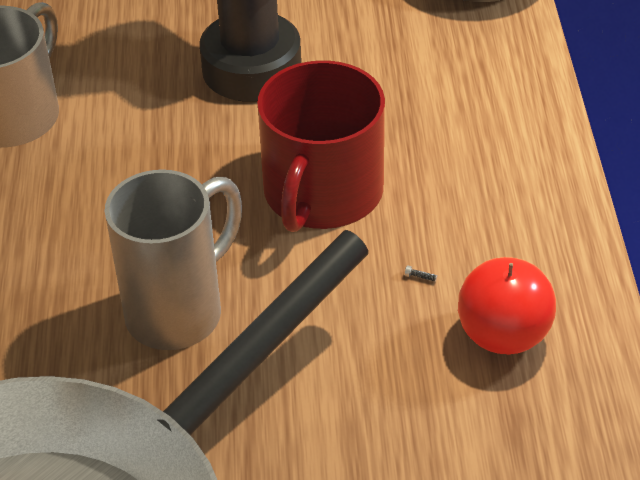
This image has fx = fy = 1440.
- From the camera, how far is the surface at (494,82)?
(A) 188.3 centimeters
(B) 112.9 centimeters
- B
- What distance separates the mug at (174,267) from the camera?
(A) 414.0 centimeters
(B) 192.3 centimeters
(C) 89.4 centimeters
(D) 891.2 centimeters
- C
- What's the distance to the bolt at (419,274) from the camera position?
(A) 187.4 centimeters
(B) 27.1 centimeters
(C) 51.6 centimeters
(D) 98.3 centimeters
- D
- quick q: the surface at (385,193) under 200 centimeters from the cam?
(A) Yes
(B) No
- A
